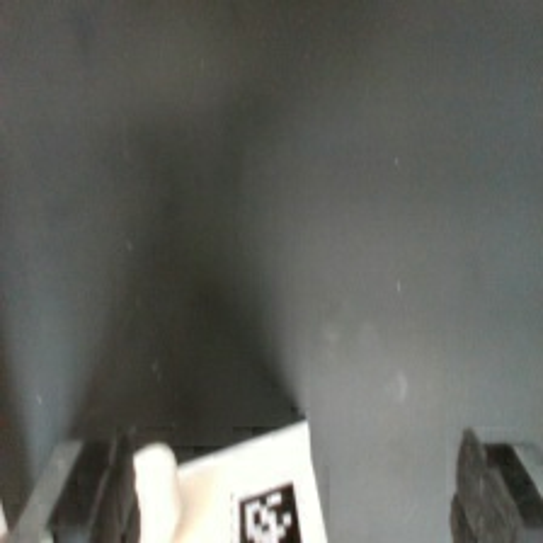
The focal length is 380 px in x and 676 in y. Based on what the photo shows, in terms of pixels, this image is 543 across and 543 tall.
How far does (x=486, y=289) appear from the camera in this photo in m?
0.161

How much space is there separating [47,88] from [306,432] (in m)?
0.121

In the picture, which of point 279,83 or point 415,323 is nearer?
point 279,83

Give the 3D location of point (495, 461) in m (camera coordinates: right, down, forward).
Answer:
(0.043, 0.021, 0.075)

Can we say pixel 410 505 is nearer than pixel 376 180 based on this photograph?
No

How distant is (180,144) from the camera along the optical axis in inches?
5.51

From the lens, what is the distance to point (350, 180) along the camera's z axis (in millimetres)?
148

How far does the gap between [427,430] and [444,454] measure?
0.44 inches

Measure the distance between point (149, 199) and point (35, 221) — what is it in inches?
1.59

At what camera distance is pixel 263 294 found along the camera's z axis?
0.152m

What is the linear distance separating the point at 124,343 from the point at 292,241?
69 mm

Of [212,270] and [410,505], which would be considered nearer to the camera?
[212,270]

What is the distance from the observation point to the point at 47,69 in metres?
0.132

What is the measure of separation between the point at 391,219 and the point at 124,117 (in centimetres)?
10.3

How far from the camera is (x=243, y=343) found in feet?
0.506

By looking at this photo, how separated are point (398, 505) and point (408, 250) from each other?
67mm

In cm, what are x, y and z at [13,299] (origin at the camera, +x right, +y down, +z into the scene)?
(-9.7, 0.7, 14.2)

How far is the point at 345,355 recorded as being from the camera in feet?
0.522

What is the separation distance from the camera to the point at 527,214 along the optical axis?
0.517 feet

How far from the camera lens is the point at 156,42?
134 mm

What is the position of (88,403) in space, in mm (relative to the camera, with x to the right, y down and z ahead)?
(-74, 30, 152)
